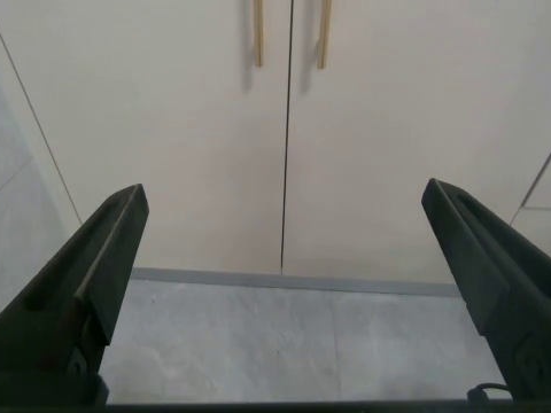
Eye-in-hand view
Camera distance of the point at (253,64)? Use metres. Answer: 0.511
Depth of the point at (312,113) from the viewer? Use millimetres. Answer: 553
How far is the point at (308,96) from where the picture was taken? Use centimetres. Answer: 53.8
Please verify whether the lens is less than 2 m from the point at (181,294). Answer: yes
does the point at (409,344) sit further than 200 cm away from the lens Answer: no
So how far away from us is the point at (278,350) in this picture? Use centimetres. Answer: 76.9
